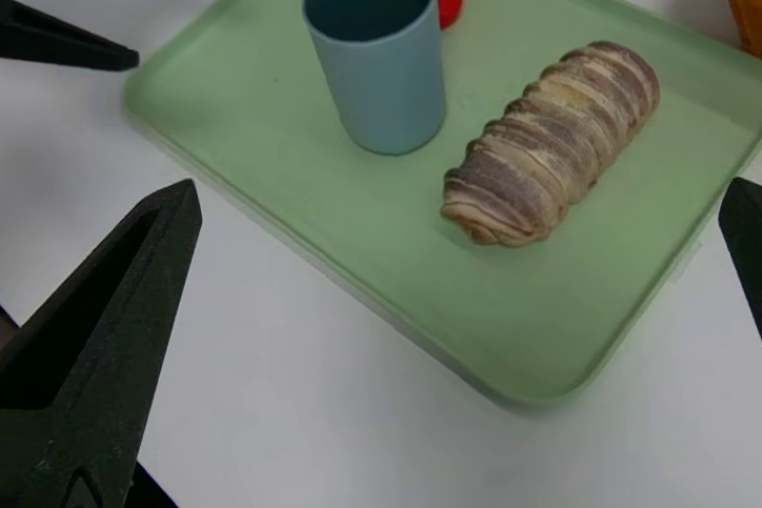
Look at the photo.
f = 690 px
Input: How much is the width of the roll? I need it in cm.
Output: 6.7
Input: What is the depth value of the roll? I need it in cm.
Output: 37.0
